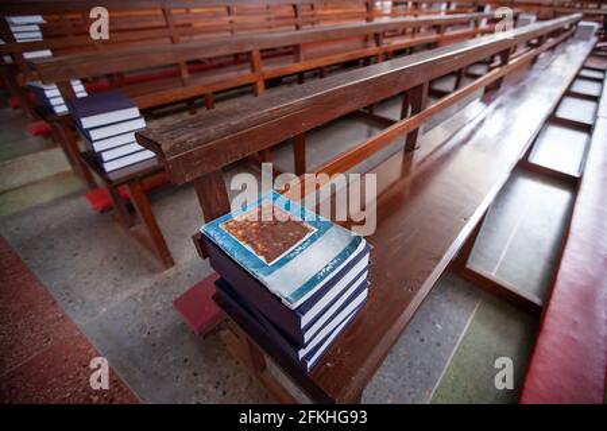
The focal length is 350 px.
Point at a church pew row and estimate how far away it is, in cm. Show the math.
Pixel: (223, 82)
Opposite edges: (61, 135), (482, 14)
Size in pixels = sqrt((482 - 61)^2 + (135 - 14)^2) = 438 px
Physical size: about 259.8 cm
Depth = focal length * physical size / size in pixels = 350 * 259.8 / 438 = 207.6 cm
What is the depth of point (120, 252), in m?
1.89
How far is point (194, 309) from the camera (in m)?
1.47
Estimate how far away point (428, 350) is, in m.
1.41
